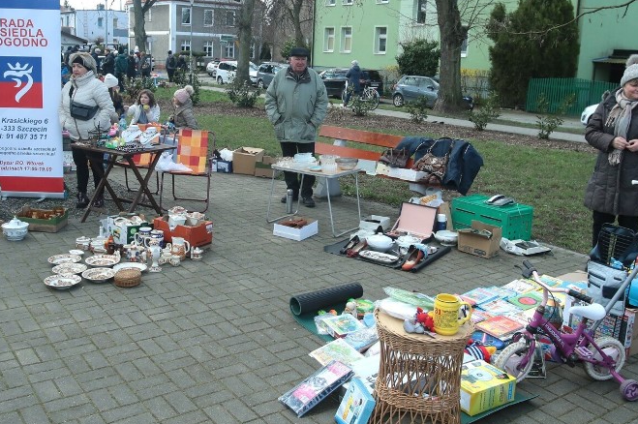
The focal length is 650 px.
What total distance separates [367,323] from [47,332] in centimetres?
215

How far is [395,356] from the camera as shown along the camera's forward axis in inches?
124

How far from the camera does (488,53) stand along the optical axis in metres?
30.2

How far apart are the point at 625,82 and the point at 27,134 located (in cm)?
634

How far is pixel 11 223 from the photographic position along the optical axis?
21.0ft

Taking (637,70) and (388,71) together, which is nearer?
(637,70)

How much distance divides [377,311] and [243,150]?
299 inches

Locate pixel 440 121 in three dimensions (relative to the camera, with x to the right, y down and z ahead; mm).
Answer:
(3623, -2695, 19455)

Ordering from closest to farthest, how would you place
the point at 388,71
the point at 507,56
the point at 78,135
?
the point at 78,135, the point at 507,56, the point at 388,71

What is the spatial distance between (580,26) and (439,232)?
24440 millimetres

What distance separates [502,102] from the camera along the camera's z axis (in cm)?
2740

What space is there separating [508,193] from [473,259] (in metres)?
3.44

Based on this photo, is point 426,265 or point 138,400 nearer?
point 138,400

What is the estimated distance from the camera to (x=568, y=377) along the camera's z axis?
165 inches

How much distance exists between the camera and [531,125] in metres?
20.2

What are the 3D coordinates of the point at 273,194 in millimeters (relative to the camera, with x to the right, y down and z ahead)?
(-640, -253, 9163)

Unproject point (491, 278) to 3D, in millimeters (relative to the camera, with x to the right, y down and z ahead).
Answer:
(1531, 588, 5878)

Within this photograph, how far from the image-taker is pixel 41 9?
733cm

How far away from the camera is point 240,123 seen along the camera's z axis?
16532mm

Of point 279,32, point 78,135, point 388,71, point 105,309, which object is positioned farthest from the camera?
point 279,32

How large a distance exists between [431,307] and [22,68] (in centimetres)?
594

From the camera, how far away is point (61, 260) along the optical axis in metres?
5.71

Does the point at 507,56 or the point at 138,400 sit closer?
the point at 138,400
